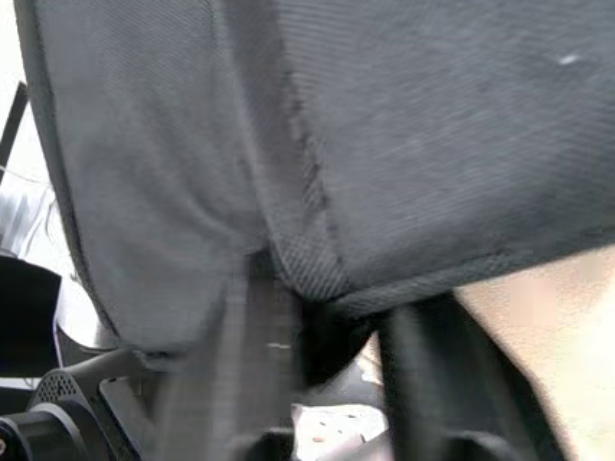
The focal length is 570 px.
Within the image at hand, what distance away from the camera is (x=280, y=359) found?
0.07m

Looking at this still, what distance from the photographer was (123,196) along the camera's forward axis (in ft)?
0.45

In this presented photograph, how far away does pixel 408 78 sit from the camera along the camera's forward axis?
0.231ft

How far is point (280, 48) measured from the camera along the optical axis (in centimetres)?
8.1

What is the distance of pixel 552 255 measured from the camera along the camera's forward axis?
66 mm

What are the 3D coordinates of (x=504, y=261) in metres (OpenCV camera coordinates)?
(0.023, 0.004, 0.067)

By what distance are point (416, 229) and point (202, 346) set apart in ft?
0.10

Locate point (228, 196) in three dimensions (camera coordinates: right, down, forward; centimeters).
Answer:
(-1.4, -0.6, 10.1)

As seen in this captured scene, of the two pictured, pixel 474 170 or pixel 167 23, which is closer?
pixel 474 170

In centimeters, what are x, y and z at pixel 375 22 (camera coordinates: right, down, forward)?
(0.9, -2.7, 7.4)

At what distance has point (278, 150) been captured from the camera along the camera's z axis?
8.0 cm

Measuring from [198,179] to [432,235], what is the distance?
0.06 metres

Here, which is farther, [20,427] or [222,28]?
[20,427]

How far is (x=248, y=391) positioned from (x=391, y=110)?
38 millimetres

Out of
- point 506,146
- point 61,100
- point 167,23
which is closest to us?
point 506,146

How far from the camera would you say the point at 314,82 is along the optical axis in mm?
78

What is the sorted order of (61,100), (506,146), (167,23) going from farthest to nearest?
(61,100)
(167,23)
(506,146)

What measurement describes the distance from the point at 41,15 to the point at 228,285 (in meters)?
0.13

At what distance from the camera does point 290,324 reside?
7.0cm

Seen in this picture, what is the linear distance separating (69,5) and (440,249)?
131 mm

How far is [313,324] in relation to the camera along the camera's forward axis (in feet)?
0.25

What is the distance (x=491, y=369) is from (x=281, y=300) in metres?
0.03

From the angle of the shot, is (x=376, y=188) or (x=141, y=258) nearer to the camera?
(x=376, y=188)
